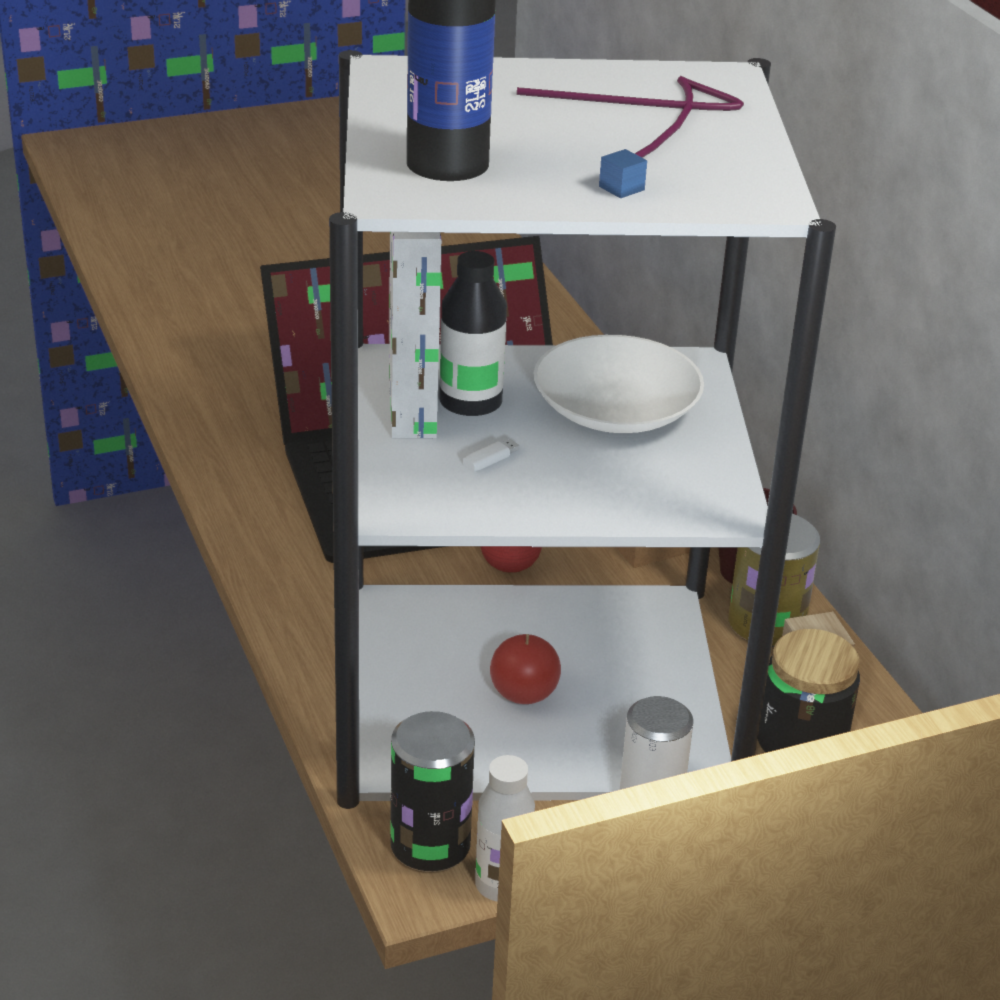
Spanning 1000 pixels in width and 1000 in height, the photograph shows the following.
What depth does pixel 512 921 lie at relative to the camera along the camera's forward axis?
1.158m

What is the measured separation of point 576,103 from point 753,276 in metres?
0.869

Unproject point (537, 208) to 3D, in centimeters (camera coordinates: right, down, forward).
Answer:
(2.6, -20.3, 135.6)

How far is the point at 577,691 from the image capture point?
1760 mm

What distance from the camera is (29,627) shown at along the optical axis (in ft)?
9.180

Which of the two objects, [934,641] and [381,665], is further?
[934,641]

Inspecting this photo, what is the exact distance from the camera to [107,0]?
2626 millimetres

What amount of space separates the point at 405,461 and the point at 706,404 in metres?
0.272

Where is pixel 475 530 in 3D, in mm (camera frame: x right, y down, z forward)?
(-19, 23, 1499)

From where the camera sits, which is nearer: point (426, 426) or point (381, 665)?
point (426, 426)

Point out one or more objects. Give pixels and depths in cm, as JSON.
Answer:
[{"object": "bottle", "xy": [473, 338], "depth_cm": 158.8}, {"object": "cube", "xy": [623, 173], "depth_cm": 136.3}]

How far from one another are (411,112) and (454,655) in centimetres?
59.3

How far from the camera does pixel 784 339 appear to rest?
2.294 meters

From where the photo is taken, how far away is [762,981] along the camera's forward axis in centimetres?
128.9

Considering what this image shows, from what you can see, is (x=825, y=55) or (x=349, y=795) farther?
(x=825, y=55)

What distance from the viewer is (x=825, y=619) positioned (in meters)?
1.796

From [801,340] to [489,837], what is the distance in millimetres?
458

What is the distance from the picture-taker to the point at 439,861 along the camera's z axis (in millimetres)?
1573
